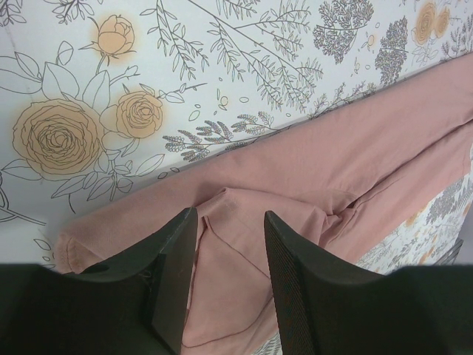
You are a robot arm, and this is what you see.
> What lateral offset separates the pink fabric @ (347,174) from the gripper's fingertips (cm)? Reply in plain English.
The TCP must translate sideways to align with the pink fabric @ (347,174), by 12.4 cm to the right.
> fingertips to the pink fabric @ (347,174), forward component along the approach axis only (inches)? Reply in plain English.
Measured along the approach axis, the fingertips are short of the pink fabric @ (347,174) by 4.7 in.
